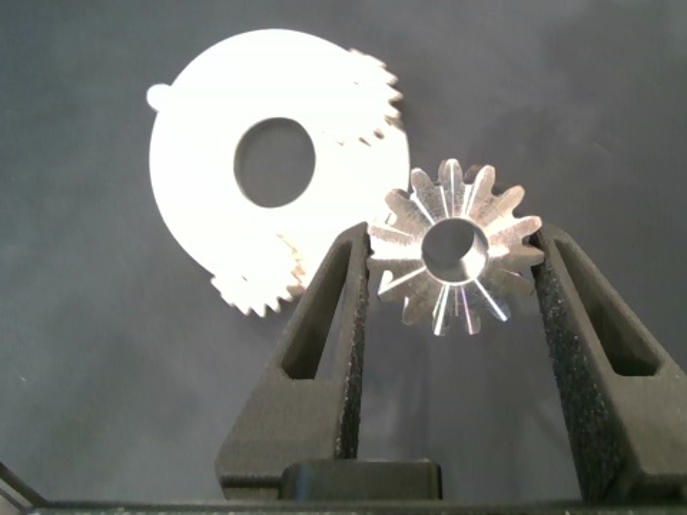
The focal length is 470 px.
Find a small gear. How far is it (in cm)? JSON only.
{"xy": [454, 286], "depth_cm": 10.9}
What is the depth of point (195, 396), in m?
0.267
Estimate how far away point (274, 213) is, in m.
0.247
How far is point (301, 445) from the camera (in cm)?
6.6
